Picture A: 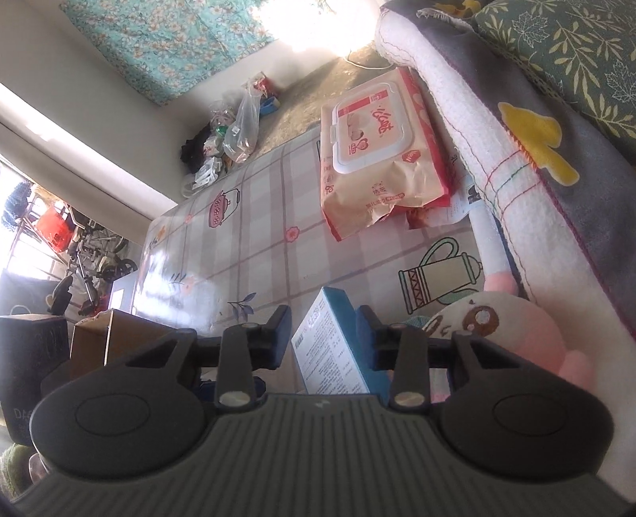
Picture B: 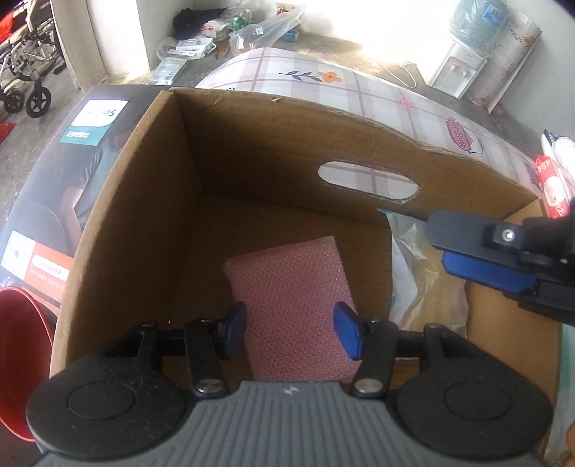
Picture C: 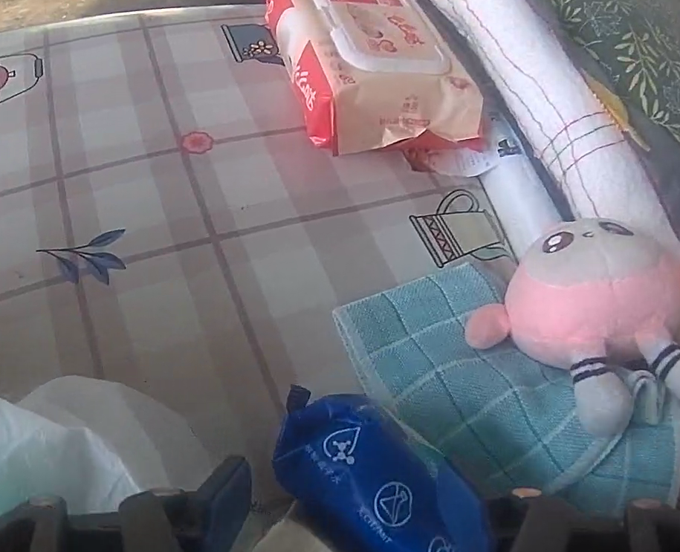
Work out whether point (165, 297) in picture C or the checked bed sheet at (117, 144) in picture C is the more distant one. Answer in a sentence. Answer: The checked bed sheet at (117, 144) in picture C, it's more distant.
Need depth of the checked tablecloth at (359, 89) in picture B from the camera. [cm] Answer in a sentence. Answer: The checked tablecloth at (359, 89) in picture B sits about 32.2 cm away.
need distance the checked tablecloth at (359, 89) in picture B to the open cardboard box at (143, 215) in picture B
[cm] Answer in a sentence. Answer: That's roughly 33.1 cm.
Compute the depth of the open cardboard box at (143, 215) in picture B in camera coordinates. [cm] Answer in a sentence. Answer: It's 12.5 cm away.
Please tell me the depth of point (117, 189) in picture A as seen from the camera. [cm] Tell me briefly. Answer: 156.7 cm, roughly.
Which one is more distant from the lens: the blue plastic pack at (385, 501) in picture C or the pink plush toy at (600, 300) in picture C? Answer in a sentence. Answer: The pink plush toy is further.
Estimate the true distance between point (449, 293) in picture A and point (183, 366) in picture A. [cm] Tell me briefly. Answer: ~18.2 cm
